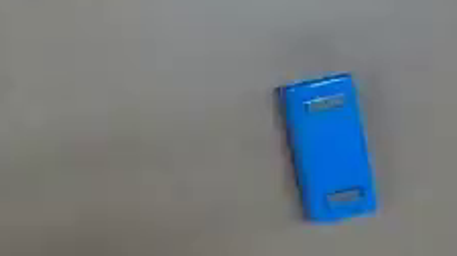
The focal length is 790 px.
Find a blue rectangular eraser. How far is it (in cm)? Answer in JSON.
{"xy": [323, 120], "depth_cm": 59.6}
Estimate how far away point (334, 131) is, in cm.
59.6
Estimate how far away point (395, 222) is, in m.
0.63
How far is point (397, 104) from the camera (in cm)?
62.6
